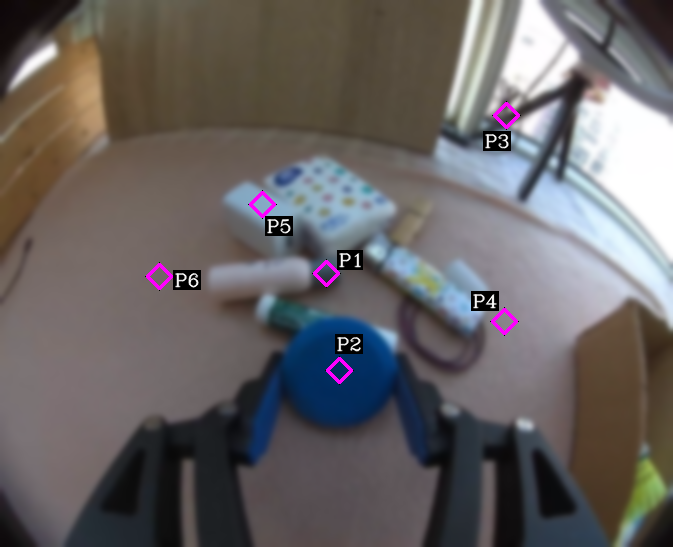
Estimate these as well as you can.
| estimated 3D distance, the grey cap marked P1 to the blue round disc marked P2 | 5.8 centimeters |
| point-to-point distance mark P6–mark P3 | 41.8 centimeters |
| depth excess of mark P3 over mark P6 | 8.1 centimeters |
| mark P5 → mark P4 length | 16.9 centimeters |
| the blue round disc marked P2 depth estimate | 10.3 centimeters |
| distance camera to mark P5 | 13.8 centimeters |
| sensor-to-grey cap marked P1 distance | 14.2 centimeters |
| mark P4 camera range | 14.7 centimeters |
